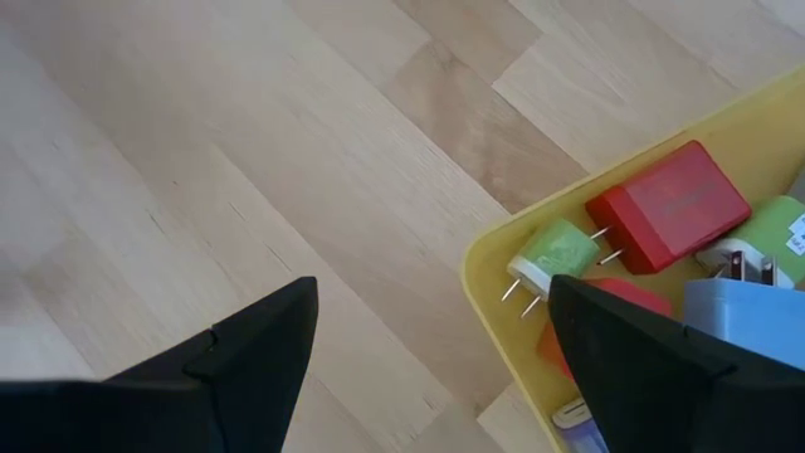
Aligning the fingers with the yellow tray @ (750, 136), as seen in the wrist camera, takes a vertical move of 2.4 cm up.
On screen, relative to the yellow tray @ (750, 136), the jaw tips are lower.
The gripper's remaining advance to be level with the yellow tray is 13.2 cm.
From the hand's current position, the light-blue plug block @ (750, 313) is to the right.
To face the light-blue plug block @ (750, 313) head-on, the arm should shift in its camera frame down.
